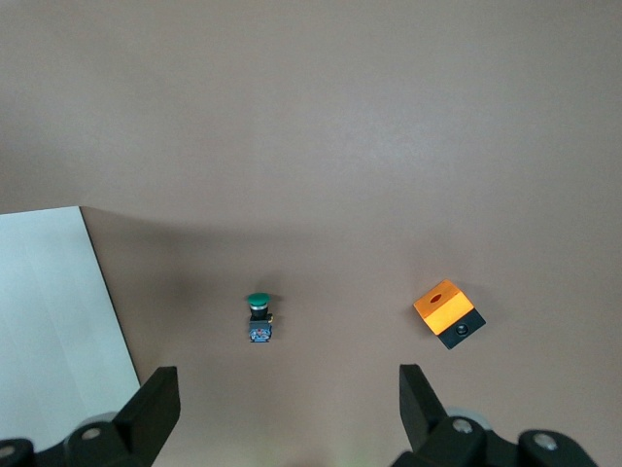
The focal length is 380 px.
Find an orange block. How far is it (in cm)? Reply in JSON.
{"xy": [445, 304], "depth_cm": 57.0}
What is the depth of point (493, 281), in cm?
63.4
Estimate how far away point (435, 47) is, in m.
0.58
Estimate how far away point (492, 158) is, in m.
0.60
